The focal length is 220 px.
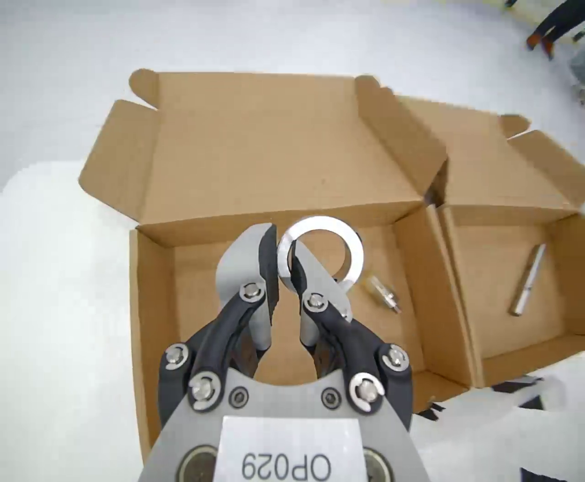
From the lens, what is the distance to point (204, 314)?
0.805ft

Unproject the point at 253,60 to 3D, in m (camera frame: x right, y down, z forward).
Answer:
(-0.052, -0.321, 0.369)

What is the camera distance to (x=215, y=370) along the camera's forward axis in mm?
62

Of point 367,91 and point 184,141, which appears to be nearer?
point 184,141

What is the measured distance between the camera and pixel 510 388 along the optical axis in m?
0.286

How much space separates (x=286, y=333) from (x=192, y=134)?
0.902 feet

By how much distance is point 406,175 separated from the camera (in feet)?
0.895

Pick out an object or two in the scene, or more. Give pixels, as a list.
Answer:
- metal pin (528, 285)
- flat metal ring (320, 256)

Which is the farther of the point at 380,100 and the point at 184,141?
the point at 380,100

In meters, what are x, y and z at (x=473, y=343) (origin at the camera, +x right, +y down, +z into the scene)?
(0.208, 0.109, 0.225)

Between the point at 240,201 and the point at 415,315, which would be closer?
the point at 240,201

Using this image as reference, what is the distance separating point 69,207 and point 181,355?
297 millimetres

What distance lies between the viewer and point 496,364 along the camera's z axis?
26.6 centimetres

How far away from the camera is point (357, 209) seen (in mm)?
252

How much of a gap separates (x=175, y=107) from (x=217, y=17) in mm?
250

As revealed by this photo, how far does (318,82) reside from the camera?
34.3 cm

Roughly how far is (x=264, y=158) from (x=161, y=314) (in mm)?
207

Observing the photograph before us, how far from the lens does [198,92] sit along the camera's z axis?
0.308 metres
